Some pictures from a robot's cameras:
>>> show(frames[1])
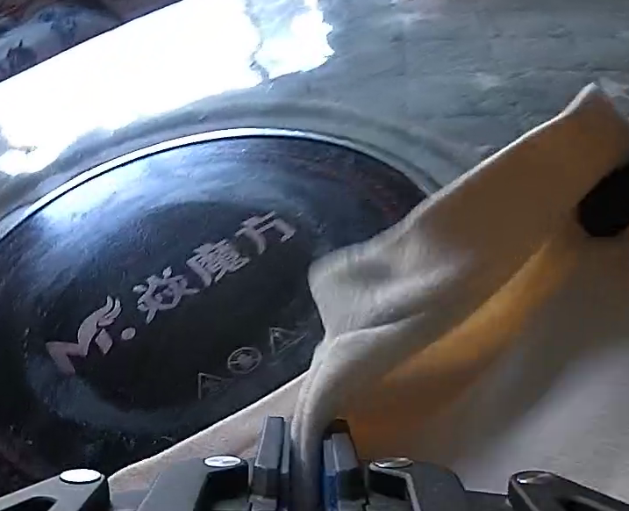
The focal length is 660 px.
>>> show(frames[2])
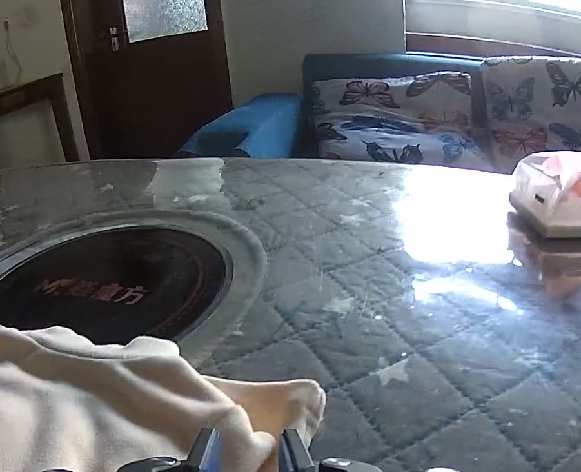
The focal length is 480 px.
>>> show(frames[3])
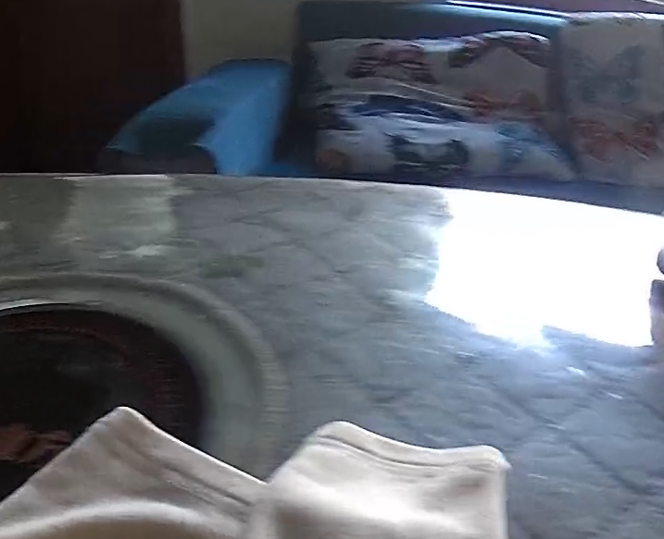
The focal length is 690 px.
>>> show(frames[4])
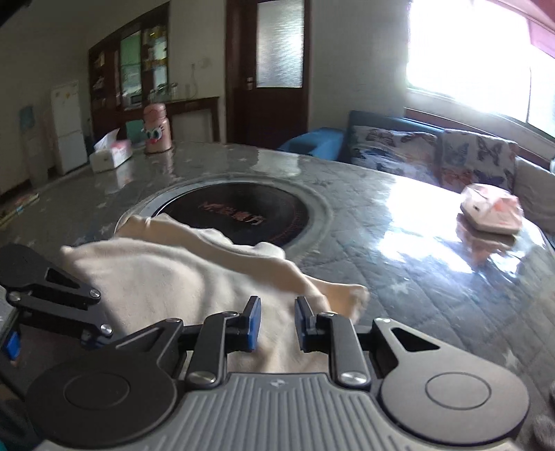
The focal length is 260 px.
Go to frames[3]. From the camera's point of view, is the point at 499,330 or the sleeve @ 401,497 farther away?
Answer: point at 499,330
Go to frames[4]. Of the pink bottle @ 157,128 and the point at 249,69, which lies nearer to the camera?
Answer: pink bottle @ 157,128
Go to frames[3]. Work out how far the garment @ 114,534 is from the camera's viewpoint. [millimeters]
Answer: 192
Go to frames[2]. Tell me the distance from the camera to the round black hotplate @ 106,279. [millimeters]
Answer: 379
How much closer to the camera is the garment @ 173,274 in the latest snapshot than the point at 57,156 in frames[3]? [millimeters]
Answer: 2179
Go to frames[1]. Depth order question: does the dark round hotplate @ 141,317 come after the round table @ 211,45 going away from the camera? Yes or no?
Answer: no
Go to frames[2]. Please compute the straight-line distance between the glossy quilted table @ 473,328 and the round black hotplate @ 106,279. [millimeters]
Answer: 287
